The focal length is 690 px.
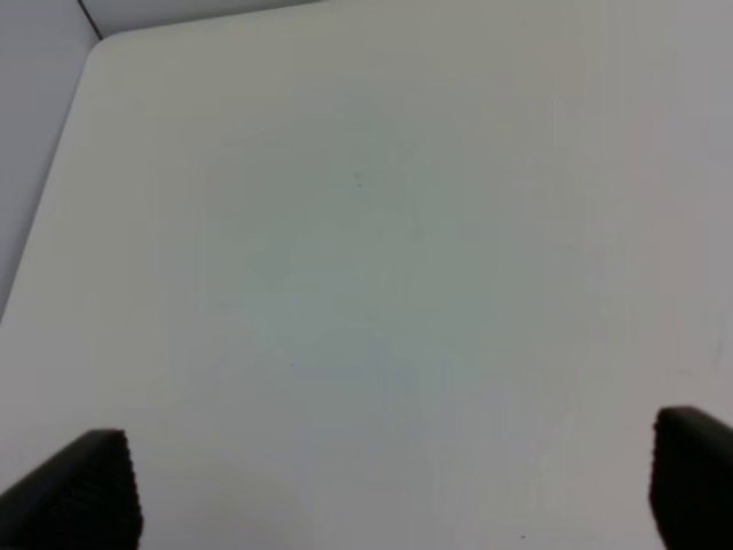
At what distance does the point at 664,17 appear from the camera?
559 mm

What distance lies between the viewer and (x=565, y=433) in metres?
0.364

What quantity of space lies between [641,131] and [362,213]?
0.203 meters

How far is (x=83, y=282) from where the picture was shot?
0.478m

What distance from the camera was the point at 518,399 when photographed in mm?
379

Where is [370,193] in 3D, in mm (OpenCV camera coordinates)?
(4, -54, 491)

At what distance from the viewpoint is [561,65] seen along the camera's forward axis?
54.2 centimetres

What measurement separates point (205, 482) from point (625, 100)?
0.387m

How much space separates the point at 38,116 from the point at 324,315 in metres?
0.300

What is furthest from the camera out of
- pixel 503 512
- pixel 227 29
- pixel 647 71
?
pixel 227 29

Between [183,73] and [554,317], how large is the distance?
390 millimetres

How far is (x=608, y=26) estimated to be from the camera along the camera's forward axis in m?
0.561

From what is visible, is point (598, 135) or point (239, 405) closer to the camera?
point (239, 405)

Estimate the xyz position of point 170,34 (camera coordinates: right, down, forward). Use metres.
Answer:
(-0.181, -0.218, 0.652)

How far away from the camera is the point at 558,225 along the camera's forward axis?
0.449 meters

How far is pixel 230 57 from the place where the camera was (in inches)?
24.22

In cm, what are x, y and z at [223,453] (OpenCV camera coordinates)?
(-7.8, 10.1, 38.5)

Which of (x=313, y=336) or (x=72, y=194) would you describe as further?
(x=72, y=194)

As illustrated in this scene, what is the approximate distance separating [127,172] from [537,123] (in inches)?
12.29

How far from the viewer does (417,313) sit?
42.3cm

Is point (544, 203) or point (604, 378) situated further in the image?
point (544, 203)

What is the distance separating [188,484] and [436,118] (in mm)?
312

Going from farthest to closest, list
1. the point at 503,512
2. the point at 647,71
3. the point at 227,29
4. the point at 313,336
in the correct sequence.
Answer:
the point at 227,29, the point at 647,71, the point at 313,336, the point at 503,512
